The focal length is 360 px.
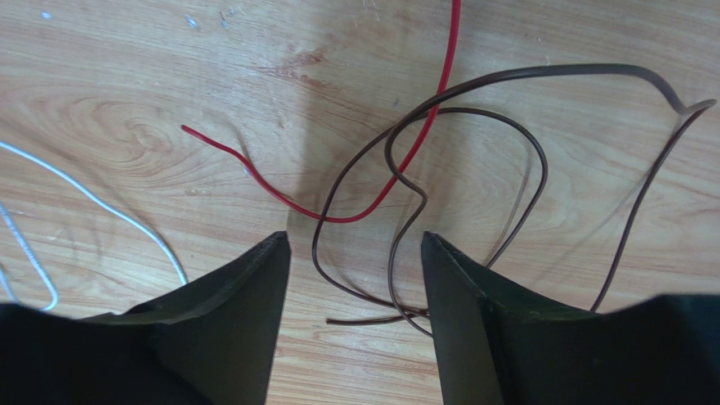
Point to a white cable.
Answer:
(86, 192)

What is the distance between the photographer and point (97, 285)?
6.92 inches

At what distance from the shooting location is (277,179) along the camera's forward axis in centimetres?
14.6

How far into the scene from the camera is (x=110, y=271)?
17.2 cm

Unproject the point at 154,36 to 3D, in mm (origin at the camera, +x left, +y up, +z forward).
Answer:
(68, 56, 122)

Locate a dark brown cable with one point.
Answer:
(558, 67)

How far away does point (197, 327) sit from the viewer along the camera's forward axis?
0.07m

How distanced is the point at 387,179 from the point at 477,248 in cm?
5.3

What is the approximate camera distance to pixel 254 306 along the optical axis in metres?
0.10

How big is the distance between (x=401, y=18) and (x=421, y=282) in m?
0.11

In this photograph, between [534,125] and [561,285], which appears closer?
[534,125]

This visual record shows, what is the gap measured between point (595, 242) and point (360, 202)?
103mm

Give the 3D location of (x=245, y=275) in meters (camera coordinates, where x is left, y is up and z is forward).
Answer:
(0.029, -0.020, 0.097)

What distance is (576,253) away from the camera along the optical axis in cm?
15.8

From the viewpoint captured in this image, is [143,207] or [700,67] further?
[143,207]

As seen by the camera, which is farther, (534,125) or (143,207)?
(143,207)

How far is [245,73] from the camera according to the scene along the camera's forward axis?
127mm

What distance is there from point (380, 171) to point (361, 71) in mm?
38

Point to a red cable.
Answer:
[342, 221]

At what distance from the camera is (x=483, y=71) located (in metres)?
0.12
